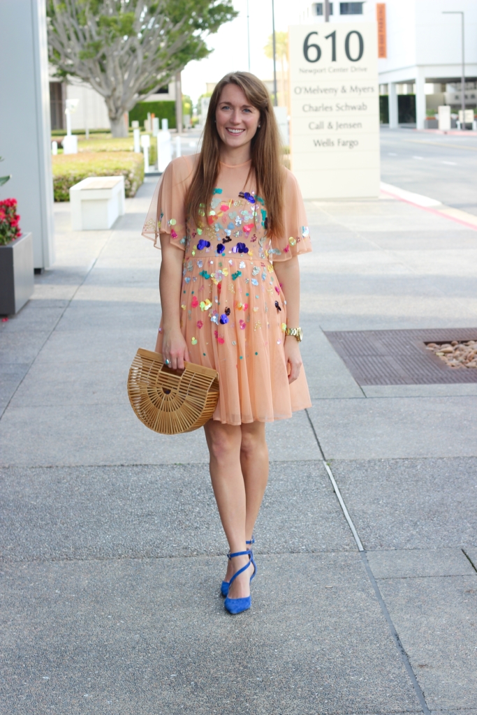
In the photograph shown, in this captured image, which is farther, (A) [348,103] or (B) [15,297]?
(A) [348,103]

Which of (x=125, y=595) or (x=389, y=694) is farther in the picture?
(x=125, y=595)

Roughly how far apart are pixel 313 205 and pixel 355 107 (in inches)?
105

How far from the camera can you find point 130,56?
40.3 m

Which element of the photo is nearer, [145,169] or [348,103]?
[348,103]

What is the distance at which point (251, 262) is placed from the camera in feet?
10.3

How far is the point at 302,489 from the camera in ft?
14.2

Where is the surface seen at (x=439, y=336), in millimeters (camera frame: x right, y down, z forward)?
(1634, -173, 7195)

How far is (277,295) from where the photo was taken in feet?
10.6

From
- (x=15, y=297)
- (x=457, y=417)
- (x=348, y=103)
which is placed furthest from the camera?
(x=348, y=103)

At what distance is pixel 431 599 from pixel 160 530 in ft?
4.06

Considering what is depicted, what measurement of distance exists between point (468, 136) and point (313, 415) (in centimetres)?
5099

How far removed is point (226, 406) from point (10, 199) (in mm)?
6388

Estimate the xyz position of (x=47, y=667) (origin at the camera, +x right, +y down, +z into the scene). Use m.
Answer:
(-0.63, 1.02, 2.90)

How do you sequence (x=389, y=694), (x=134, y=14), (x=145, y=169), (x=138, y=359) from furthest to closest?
(x=134, y=14) → (x=145, y=169) → (x=138, y=359) → (x=389, y=694)

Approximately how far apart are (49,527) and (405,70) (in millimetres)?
81893

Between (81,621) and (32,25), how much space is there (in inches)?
331

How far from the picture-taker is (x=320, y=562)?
359cm

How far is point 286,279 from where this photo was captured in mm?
3293

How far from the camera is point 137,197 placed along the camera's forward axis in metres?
20.1

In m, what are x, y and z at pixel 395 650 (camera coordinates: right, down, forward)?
(0.53, 0.98, 2.97)

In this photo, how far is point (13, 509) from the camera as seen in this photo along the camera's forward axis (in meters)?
4.12

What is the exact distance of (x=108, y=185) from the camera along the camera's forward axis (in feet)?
46.4
